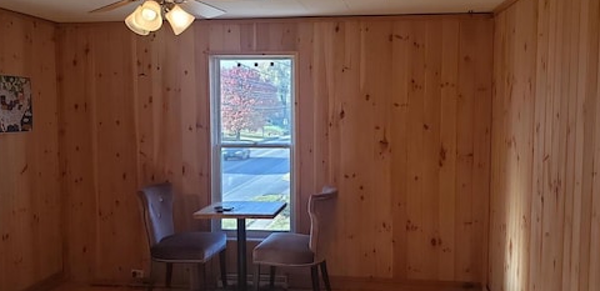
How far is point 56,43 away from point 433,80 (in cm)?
318

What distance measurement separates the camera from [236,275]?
15.9ft

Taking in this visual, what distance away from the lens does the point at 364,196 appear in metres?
4.68

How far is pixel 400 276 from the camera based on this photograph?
15.4 feet

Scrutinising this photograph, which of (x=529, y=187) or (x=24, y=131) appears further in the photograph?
(x=24, y=131)

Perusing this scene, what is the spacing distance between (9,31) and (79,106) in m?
0.85

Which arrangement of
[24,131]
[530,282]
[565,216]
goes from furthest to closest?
[24,131] → [530,282] → [565,216]

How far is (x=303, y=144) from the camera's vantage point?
4.72 meters

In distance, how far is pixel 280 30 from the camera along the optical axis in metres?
4.68

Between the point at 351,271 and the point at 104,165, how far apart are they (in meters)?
2.33

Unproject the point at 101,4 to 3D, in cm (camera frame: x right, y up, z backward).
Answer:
(-140, 100, -402)

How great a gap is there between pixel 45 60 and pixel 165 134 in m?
1.15

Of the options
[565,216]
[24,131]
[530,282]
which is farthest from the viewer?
[24,131]

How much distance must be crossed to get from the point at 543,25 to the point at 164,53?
3046 mm

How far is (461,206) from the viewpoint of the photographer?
15.0 feet

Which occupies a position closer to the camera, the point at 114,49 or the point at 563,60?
the point at 563,60

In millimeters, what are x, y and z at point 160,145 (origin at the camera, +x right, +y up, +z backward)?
(-1198, -1, -4862)

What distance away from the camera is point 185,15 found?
2823 mm

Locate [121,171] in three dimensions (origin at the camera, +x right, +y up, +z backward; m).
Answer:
(-1.55, -0.23, -4.91)

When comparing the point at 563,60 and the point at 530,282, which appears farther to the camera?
the point at 530,282

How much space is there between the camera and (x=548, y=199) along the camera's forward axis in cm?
277

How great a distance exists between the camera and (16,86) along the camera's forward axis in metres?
4.36

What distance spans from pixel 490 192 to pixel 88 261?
3510 mm
